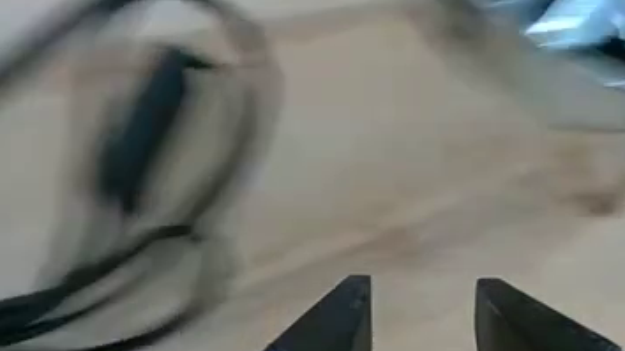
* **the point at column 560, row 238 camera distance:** 247 millimeters
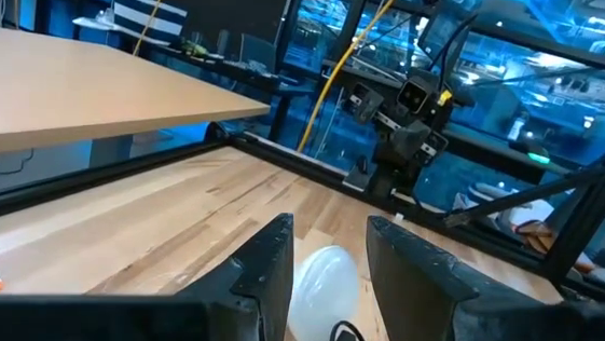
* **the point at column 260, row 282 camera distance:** 63 millimeters
